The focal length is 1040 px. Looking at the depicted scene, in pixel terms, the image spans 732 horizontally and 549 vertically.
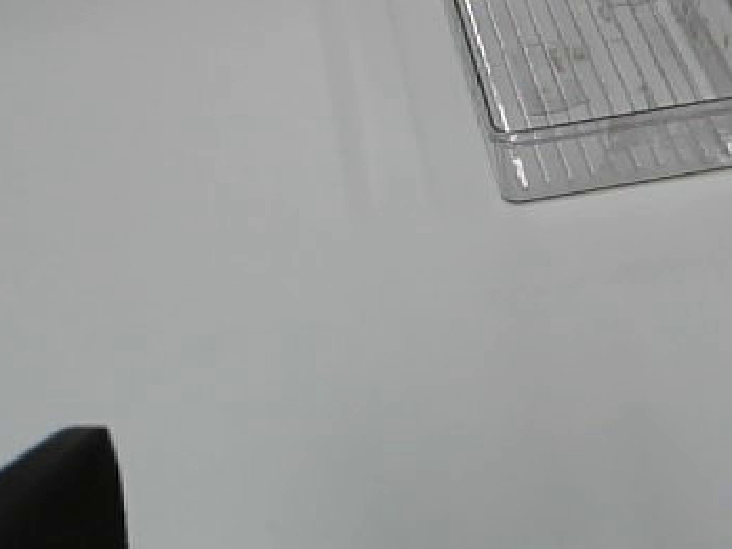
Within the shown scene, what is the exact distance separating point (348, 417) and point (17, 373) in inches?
5.34

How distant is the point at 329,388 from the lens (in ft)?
1.38

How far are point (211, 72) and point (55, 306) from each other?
0.505ft

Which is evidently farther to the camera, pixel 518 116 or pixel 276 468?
pixel 518 116

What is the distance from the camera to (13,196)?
1.646 feet

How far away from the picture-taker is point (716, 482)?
0.38m

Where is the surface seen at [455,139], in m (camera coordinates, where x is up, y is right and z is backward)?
(0.065, 0.043, -0.499)

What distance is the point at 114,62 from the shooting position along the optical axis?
0.56m

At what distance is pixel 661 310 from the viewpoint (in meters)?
0.43

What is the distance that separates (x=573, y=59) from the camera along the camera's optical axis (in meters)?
0.53

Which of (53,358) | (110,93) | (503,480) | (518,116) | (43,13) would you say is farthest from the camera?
(43,13)

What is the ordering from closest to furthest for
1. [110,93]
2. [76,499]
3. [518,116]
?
[76,499]
[518,116]
[110,93]

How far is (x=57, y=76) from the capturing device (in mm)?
552

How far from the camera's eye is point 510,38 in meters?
0.54

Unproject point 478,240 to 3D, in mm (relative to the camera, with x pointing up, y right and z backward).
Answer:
(15, 50, -459)

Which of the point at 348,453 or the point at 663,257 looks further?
the point at 663,257

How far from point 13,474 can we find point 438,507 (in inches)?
11.40

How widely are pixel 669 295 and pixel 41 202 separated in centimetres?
28.7

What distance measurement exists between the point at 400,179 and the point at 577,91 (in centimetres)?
10.5

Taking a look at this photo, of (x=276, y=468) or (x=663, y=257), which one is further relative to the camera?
(x=663, y=257)

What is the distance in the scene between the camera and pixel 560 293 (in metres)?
0.44

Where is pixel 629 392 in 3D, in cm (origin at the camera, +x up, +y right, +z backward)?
(-4.7, 10.4, -40.4)

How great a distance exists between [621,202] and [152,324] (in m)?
0.21
